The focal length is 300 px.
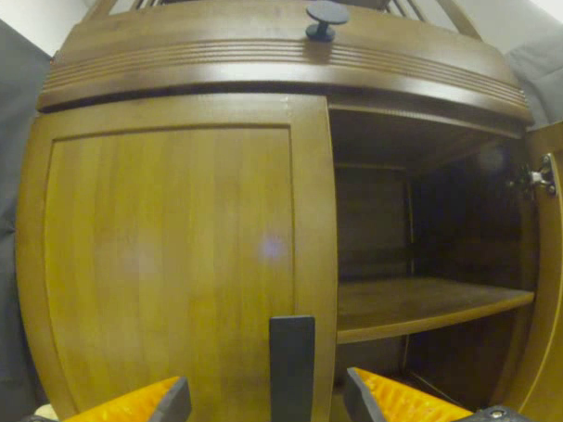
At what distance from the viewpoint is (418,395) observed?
0.315ft

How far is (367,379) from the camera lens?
121 mm

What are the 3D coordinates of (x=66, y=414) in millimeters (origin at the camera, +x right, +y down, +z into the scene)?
(-147, 161, 117)

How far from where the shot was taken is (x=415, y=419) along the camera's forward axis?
0.257 ft

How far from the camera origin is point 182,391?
0.116 metres

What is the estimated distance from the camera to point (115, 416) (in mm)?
76

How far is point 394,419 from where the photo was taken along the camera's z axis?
0.269ft

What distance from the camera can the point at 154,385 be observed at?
11.1 centimetres

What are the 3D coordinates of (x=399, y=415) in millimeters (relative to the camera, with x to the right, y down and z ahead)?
(49, 90, 84)

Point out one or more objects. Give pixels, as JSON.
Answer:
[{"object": "wooden shoe cabinet", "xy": [184, 72]}, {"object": "dark vertical handle", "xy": [292, 384]}]

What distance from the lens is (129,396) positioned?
0.312 feet
